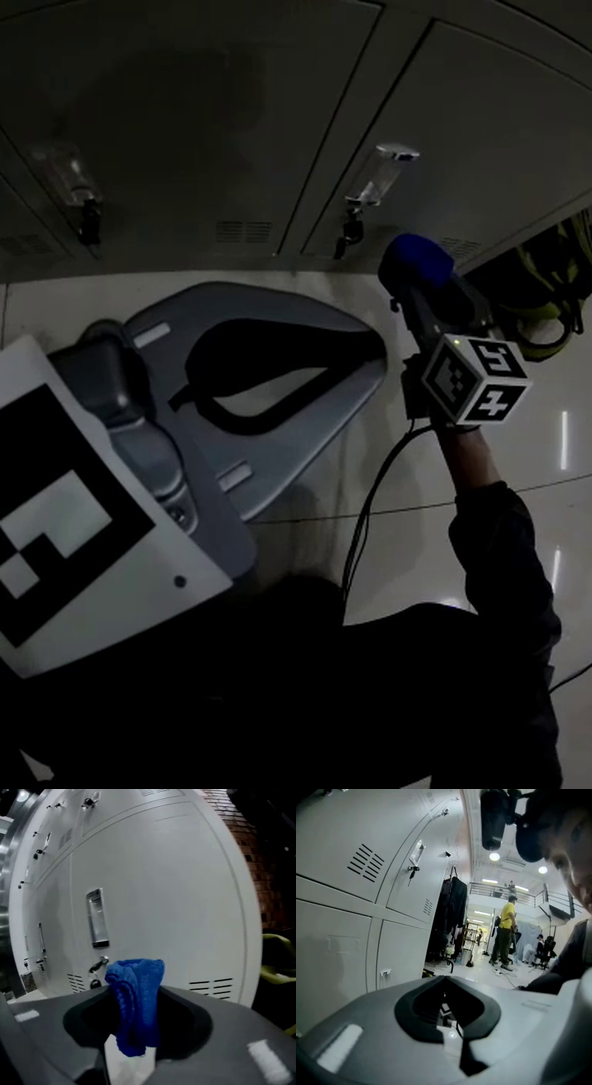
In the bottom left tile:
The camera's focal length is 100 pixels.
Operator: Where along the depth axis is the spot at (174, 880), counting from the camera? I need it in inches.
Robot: roughly 5 inches
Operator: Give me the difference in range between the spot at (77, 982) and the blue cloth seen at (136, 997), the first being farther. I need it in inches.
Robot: roughly 5 inches
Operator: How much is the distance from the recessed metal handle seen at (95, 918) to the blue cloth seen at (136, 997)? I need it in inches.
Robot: roughly 6 inches
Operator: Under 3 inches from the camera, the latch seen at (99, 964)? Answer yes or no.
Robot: no
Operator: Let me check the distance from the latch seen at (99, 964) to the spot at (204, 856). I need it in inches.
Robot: roughly 9 inches
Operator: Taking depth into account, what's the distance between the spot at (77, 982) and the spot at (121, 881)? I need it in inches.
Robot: roughly 10 inches
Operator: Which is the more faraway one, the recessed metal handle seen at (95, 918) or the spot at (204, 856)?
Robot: the recessed metal handle seen at (95, 918)
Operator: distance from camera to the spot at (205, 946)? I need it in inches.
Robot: roughly 5 inches
